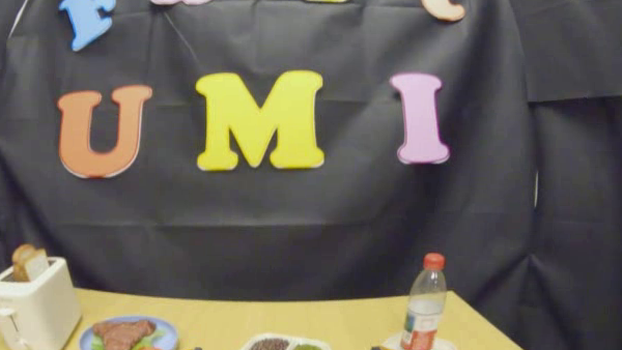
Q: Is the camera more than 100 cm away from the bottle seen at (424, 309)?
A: Nope
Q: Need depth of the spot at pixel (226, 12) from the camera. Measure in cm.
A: ~90.8 cm
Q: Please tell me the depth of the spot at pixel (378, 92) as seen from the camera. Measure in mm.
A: ~977 mm
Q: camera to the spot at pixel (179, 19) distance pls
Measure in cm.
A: ~88.2 cm
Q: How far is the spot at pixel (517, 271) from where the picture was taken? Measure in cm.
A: ~93.7 cm
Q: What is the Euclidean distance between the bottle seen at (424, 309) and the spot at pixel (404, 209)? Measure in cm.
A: ~53.5 cm
